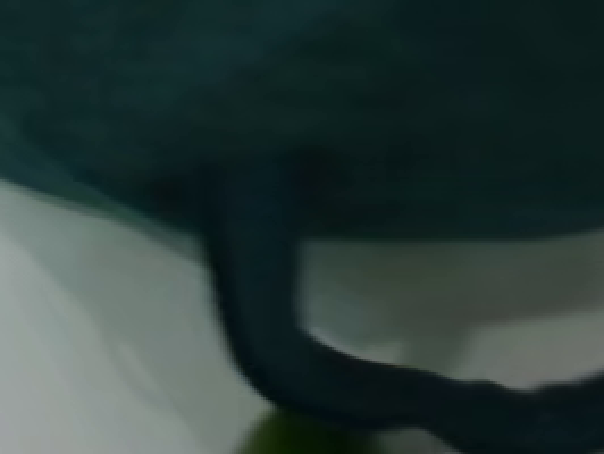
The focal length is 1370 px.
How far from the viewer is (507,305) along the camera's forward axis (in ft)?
1.06

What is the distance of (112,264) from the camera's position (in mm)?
331

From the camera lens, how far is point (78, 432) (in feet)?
1.02

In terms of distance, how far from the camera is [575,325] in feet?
1.06

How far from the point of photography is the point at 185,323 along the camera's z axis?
1.054 feet

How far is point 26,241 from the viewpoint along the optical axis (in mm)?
336

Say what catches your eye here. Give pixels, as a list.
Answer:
- loose bag handle (559, 416)

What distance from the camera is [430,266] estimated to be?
327mm

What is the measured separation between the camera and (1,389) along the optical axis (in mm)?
316
